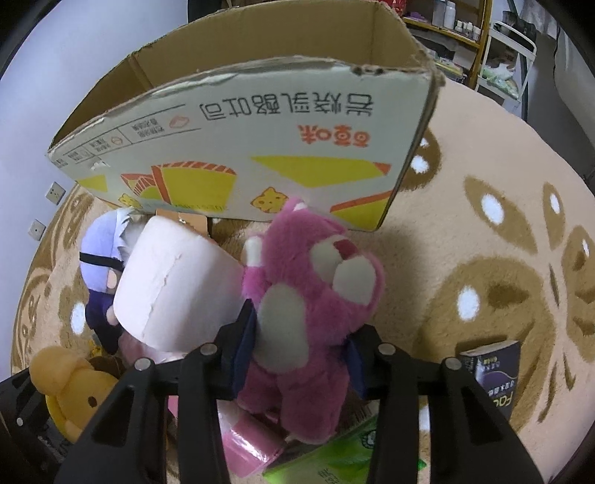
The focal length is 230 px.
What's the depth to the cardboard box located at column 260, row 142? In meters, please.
Around 0.078 m.
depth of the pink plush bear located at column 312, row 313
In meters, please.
0.093 m from the camera.
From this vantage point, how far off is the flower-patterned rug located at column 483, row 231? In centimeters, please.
About 13.1 cm.
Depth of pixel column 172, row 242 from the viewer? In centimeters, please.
Around 8.0 cm.
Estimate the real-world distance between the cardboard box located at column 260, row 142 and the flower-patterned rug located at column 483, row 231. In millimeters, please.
roughly 165 mm
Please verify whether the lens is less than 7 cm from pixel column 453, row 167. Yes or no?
No.
